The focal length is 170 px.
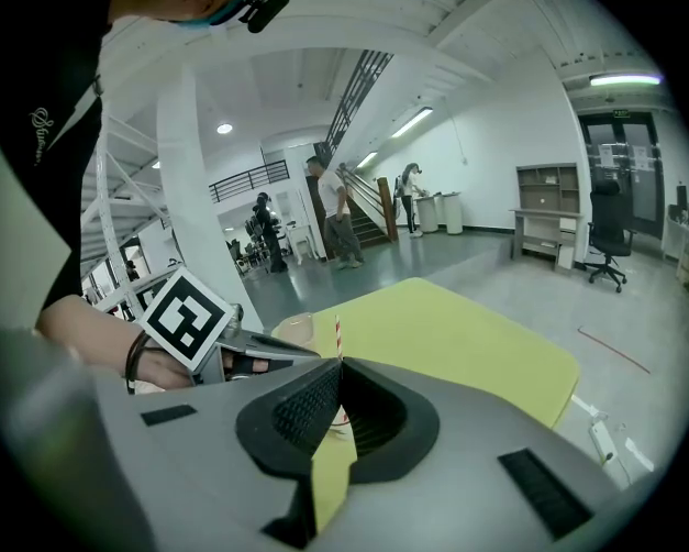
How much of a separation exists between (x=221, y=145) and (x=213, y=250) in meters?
6.975

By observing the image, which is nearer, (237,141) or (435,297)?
(435,297)

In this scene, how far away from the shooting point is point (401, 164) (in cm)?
380.8

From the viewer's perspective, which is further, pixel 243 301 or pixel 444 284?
pixel 444 284

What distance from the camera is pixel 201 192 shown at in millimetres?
840

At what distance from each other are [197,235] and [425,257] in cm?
233.6

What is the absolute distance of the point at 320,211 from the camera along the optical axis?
2.907 meters

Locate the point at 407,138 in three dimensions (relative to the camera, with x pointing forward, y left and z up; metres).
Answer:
(3.213, -1.530, 3.332)

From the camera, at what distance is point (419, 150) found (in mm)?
3088

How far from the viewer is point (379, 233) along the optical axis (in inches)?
140.82

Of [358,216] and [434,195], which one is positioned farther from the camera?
[358,216]

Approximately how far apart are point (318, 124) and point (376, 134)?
3642 millimetres

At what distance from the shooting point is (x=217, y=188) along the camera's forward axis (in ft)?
16.338

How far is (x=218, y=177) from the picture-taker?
16.048 ft

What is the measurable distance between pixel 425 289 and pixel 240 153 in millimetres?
7697

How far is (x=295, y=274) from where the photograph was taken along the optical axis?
2.896m

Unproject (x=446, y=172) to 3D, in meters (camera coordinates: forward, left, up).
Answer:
(2.722, -2.054, 2.077)
